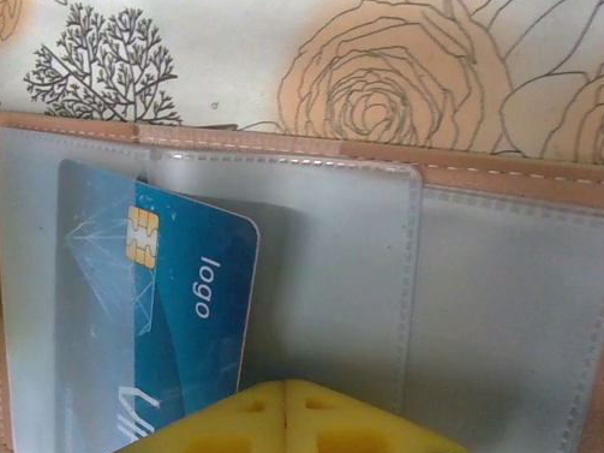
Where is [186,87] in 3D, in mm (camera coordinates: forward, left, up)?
(98, 24, 29)

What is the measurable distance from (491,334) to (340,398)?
0.094 ft

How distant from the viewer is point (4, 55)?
116 millimetres

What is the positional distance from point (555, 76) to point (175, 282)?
0.266 feet

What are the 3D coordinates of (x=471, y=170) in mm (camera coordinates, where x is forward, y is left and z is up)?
(80, -28, 10)

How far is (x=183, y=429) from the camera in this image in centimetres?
7.1

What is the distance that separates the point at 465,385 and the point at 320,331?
0.03m

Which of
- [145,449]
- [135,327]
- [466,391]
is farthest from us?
[135,327]

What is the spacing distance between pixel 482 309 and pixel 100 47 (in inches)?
3.84

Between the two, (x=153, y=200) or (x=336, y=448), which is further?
(x=153, y=200)

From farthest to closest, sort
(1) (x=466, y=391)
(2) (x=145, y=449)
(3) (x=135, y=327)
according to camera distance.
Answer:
(3) (x=135, y=327) > (1) (x=466, y=391) > (2) (x=145, y=449)

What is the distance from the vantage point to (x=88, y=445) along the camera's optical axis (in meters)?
0.13

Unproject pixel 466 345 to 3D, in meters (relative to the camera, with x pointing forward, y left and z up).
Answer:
(0.085, -0.029, -0.021)

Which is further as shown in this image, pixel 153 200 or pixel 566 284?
pixel 153 200

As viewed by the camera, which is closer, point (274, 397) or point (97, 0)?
point (274, 397)

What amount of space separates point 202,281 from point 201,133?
0.103 feet

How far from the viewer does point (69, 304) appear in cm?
12.1

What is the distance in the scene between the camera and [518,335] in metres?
0.08

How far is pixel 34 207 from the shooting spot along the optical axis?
12.0 cm

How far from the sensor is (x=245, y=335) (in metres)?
0.10

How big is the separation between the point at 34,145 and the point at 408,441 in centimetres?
10.9

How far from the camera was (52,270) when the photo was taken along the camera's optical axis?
12.1 cm

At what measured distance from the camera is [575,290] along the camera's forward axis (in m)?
0.08
